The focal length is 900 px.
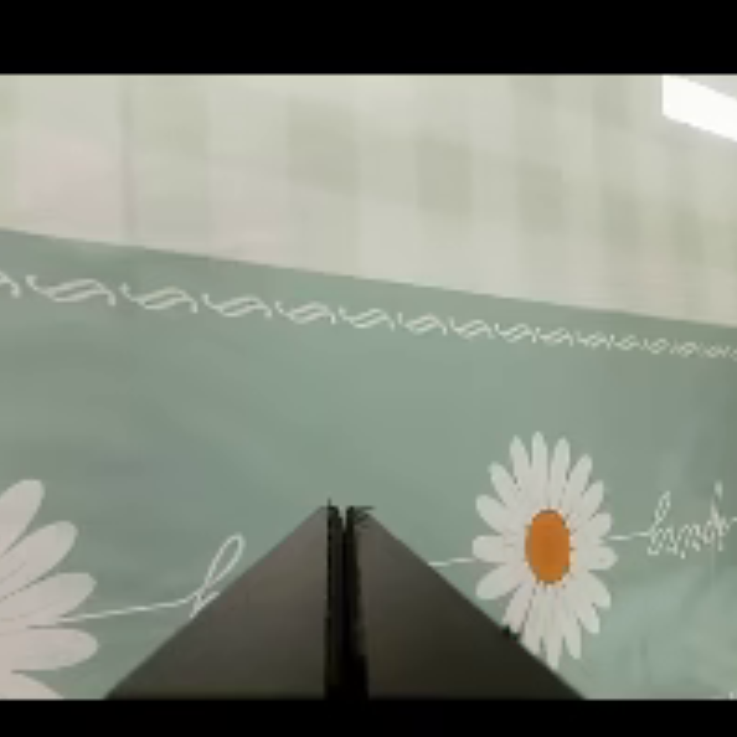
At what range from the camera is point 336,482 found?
0.384 m

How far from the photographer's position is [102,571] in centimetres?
31.0

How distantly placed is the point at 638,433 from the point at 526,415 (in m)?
0.104

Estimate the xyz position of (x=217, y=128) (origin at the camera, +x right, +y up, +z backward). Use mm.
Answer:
(-61, 98, -367)

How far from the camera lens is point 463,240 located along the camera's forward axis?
458 millimetres

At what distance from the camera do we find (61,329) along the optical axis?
0.313 meters

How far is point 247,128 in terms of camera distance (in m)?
0.377

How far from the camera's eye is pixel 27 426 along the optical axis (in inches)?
11.82

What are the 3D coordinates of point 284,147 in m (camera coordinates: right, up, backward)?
(-0.036, 0.096, -0.389)

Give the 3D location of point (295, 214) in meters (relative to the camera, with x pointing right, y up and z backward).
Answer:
(-0.031, 0.067, -0.389)

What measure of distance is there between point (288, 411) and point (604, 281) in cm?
24.8

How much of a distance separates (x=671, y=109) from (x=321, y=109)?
1.024 ft

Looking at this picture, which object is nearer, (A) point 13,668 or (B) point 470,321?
(A) point 13,668

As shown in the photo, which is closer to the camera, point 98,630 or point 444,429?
point 98,630

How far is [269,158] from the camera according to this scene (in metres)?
0.383

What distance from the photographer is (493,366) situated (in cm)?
46.2

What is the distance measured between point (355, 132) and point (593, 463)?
229 millimetres

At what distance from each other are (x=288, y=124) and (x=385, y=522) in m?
0.180

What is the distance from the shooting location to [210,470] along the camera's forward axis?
0.344m

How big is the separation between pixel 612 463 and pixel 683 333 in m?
0.122
